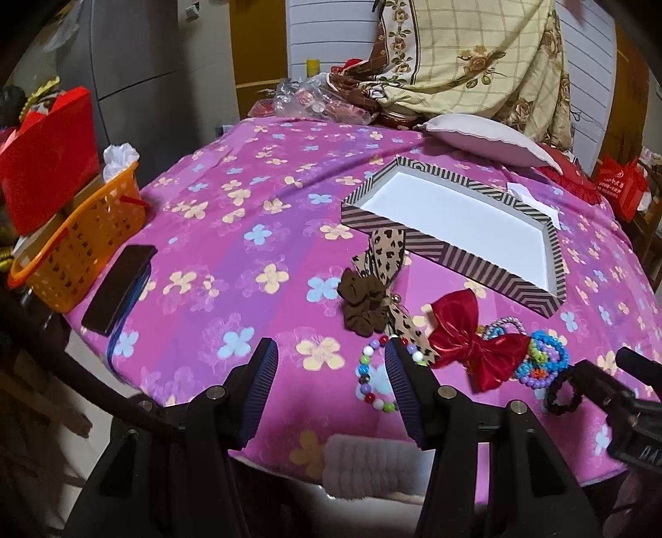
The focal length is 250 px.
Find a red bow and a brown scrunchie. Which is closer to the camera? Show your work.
Red bow: pixel (490, 361), depth ≈ 19.0 cm
Brown scrunchie: pixel (364, 313), depth ≈ 23.7 cm
Comparison: 19.0 < 23.7
Answer: red bow
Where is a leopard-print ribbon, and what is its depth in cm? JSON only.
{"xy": [382, 260], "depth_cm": 24.3}
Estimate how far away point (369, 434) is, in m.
0.179
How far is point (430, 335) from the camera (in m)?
0.232
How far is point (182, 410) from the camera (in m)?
0.067
